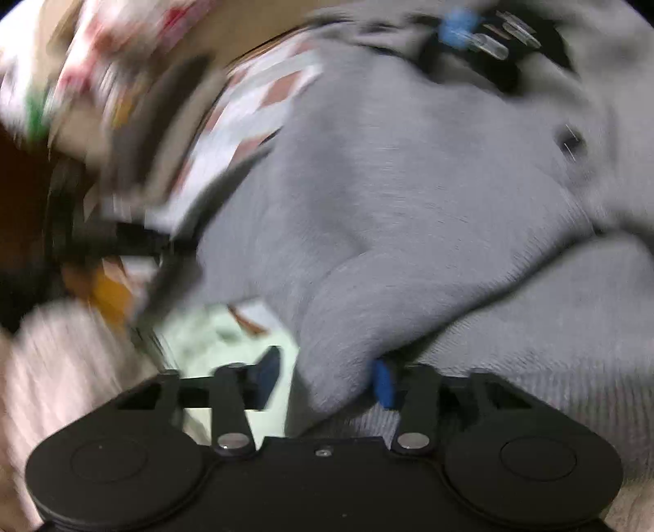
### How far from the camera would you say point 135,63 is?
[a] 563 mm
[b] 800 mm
[a] 563 mm

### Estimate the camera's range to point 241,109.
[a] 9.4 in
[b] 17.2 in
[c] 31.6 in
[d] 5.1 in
[b] 17.2 in

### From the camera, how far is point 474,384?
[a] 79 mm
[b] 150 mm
[a] 79 mm

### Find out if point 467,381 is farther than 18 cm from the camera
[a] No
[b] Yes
[a] No

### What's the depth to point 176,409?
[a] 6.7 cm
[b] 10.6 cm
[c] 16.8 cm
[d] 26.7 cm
[a] 6.7 cm

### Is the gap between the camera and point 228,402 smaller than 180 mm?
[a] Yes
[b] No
[a] Yes

